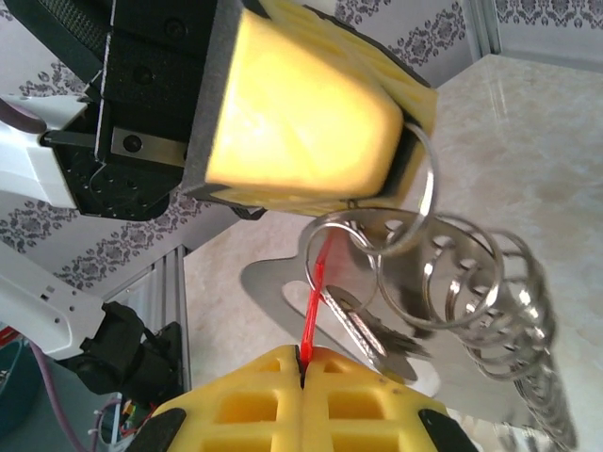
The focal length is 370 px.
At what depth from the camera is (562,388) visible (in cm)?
29.1

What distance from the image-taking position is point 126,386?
447mm

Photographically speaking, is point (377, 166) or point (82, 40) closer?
point (377, 166)

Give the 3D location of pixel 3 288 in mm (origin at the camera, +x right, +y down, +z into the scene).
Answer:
(-281, 55, 345)

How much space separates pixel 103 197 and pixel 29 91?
0.48 metres

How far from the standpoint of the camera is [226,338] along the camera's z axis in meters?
0.52

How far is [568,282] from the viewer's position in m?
0.34

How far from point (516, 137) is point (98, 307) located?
1.897 feet

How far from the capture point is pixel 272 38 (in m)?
0.07

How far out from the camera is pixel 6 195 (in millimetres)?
624

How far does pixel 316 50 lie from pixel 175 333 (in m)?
0.57

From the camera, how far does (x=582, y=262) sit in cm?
35.0

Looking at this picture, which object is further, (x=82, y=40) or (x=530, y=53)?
(x=530, y=53)

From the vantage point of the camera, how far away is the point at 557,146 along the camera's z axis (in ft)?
1.51

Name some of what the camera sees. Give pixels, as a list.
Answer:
- keyring (376,251)
- keys (361,331)

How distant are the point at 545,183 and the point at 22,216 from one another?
0.81 meters

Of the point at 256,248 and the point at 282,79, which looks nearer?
the point at 282,79

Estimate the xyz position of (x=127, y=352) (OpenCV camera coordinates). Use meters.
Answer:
(-0.207, 0.146, 0.436)
